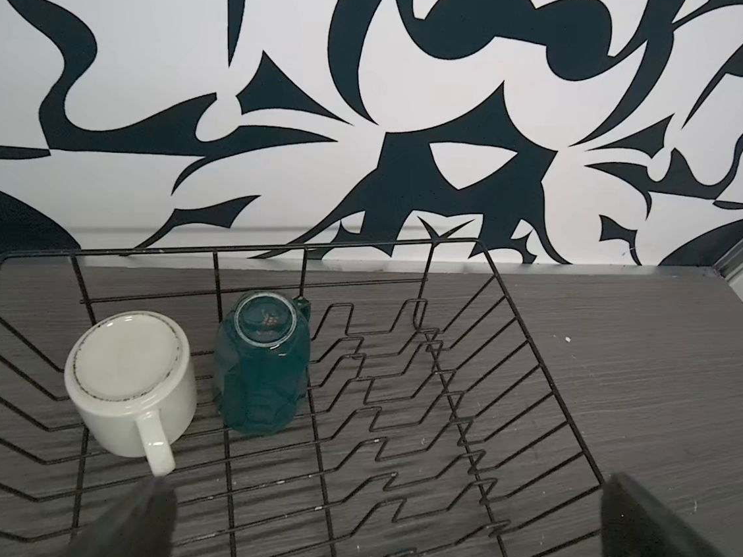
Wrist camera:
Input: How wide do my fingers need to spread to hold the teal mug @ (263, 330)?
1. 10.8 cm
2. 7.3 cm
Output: 2.
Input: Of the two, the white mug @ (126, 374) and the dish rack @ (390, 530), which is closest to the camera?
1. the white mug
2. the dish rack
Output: 1.
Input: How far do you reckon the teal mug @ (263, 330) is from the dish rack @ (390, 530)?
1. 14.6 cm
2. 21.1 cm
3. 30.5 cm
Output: 2.
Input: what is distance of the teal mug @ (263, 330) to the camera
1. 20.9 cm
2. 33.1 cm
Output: 2.
